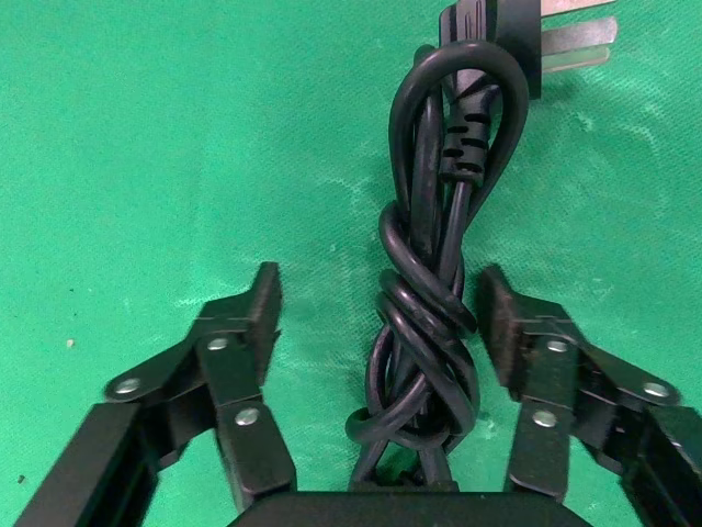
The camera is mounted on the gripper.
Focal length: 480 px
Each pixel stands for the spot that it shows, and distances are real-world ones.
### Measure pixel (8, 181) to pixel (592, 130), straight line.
204 millimeters

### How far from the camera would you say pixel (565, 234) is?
160 millimeters

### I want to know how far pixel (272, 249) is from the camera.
167 millimeters

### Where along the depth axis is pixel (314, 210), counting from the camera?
163 millimeters

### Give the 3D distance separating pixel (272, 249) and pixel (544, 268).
94 millimeters

